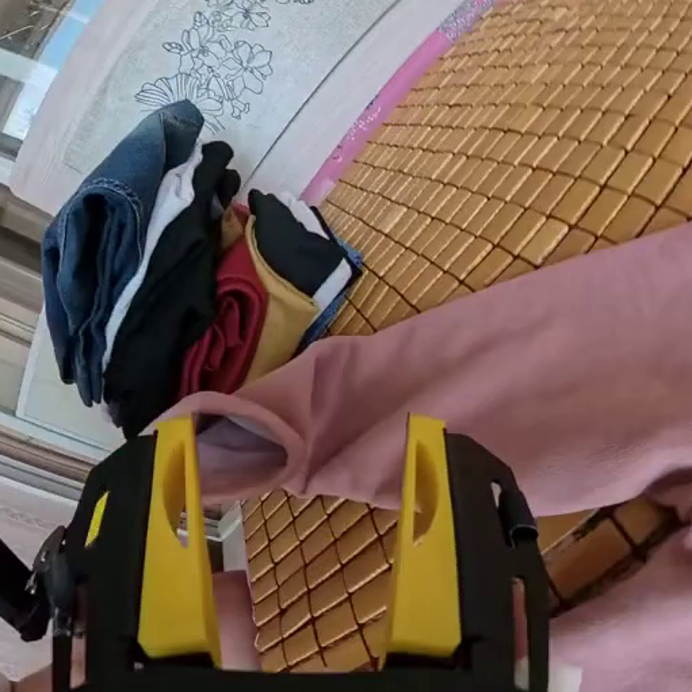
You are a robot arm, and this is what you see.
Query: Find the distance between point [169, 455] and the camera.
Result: It's 8.7cm away.
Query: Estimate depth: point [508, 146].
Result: It's roughly 33.6cm from the lens.
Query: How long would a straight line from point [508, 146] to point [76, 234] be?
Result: Approximately 38.5cm.
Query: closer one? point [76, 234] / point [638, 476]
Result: Point [638, 476] sits closer.
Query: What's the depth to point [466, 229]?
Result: About 32.9cm from the camera.
